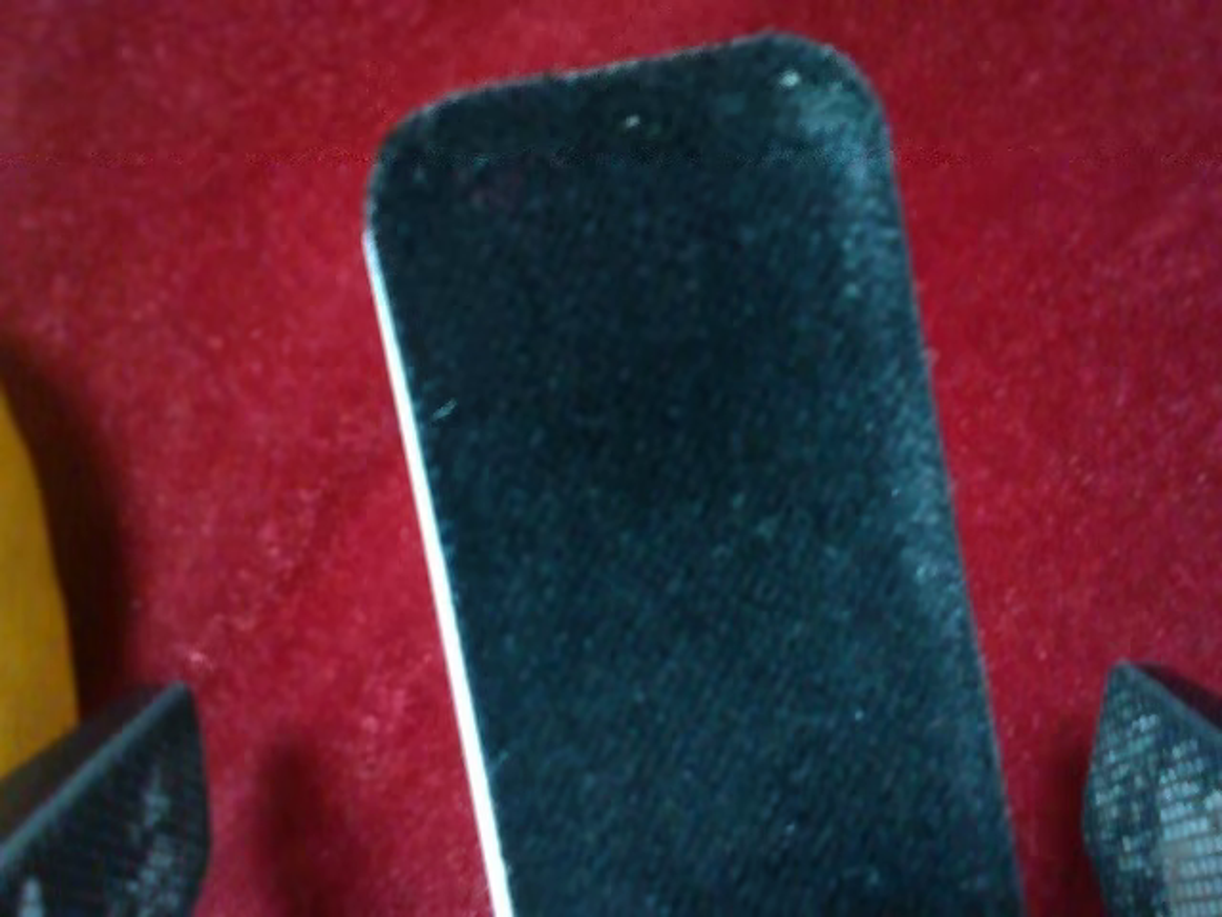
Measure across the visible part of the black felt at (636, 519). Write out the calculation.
True span ≈ 5.3 cm
Opposite edges: (445, 554), (943, 465)
Apparent span = sqrt((943 - 445)^2 + (554 - 465)^2) = 506 px
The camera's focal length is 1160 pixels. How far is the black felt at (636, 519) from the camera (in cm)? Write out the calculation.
Depth = focal length * true span / apparent span = 1160 * 5.3 / 506 = 12.2 cm
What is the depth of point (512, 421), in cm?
12.0
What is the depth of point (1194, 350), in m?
0.153
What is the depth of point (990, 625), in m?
0.155
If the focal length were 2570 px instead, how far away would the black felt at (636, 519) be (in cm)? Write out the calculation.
Depth = focal length * true span / apparent span = 2570 * 5.3 / 506 = 26.9 cm
